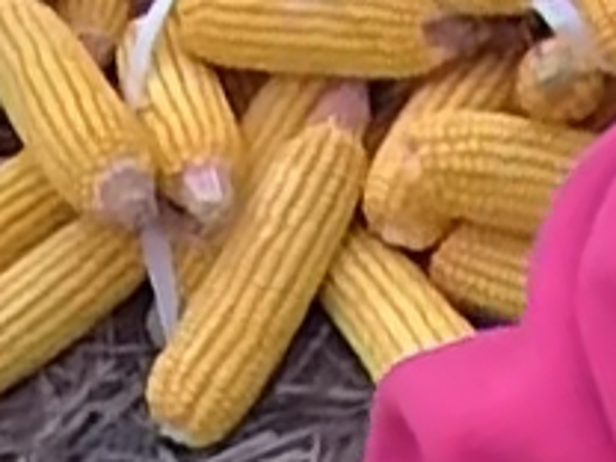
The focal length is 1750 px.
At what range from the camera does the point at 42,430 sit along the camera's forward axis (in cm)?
92.4

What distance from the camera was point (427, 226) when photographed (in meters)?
0.91

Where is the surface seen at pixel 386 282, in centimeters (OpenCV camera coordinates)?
(4.1, 2.7, 92.1)

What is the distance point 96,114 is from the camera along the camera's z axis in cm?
92.3

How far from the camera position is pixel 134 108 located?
3.094 ft

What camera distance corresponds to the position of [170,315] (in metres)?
0.93

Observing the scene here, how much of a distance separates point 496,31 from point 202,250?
0.19 metres

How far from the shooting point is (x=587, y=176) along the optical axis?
0.35 metres

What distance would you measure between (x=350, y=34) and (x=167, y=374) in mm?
208

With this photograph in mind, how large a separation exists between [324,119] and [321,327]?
4.35 inches

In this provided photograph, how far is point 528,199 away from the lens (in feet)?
2.87

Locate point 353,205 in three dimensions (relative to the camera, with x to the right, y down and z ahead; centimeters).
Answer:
(2.4, -1.3, 93.2)

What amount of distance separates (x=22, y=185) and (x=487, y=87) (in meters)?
0.26

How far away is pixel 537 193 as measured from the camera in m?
0.88

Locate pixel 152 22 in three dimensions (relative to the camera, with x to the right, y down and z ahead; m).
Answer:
(-0.086, -0.115, 0.964)

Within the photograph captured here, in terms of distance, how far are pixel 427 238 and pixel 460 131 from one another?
68 mm

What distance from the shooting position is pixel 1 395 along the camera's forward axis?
0.93 metres

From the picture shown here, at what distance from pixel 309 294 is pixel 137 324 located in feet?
0.35
